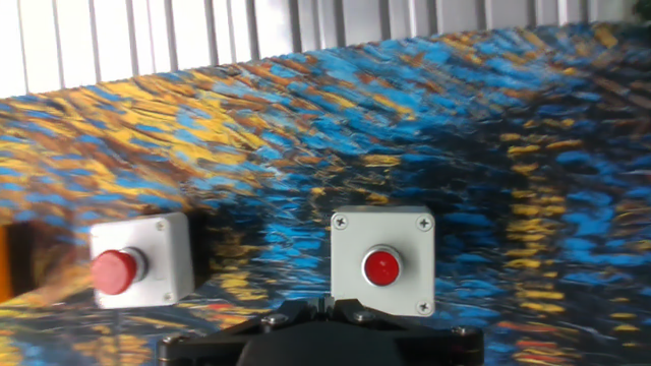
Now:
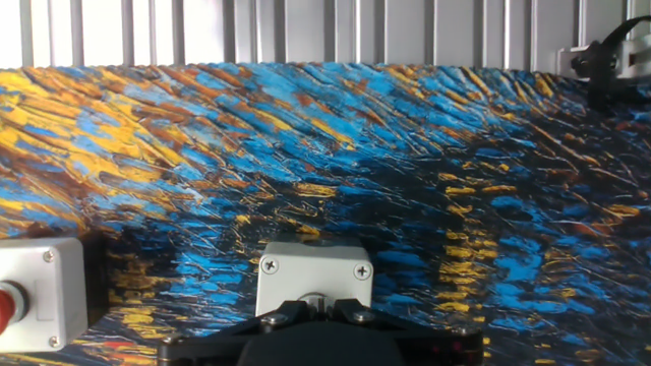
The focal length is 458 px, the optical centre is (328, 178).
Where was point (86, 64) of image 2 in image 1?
[180, 68]
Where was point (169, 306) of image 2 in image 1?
[260, 271]
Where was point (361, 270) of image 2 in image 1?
[423, 223]
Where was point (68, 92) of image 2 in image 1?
[168, 93]
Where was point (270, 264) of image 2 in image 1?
[340, 221]
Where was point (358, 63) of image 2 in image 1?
[414, 37]
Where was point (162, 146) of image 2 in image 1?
[246, 132]
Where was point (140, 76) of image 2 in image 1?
[225, 74]
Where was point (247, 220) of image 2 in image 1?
[322, 191]
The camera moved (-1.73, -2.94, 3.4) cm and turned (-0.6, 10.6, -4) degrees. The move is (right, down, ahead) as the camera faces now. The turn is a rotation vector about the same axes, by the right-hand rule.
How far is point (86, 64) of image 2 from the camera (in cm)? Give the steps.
Match in image 1: (180, 68)
Lens distortion: small
Corrected for the turn = (180, 68) rotated by (0.6, -10.6, 4) degrees = (88, 40)
Shift in y = 40 - 64 = -24 px
Pixels from centre = 40 - 178 = -138 px
Depth = (focal length * move down - pixels from centre * move ahead) / shift = (458 * (-2.94) - (-138) * 3.4) / (-24) = (-1346.52 - (-469.2)) / (-24) = -877.32 / (-24) = 36.6 cm
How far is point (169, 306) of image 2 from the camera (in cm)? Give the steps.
Match in image 1: (260, 271)
Lens distortion: small
Corrected for the turn = (260, 271) rotated by (0.6, -10.6, 4) degrees = (164, 262)
Shift in y = 262 - 306 = -44 px
Pixels from centre = 262 - 178 = 84 px
Depth = (focal length * move down - pixels from centre * move ahead) / shift = (458 * (-2.94) - 84 * 3.4) / (-44) = (-1346.52 - 285.6) / (-44) = -1632.12 / (-44) = 37.1 cm
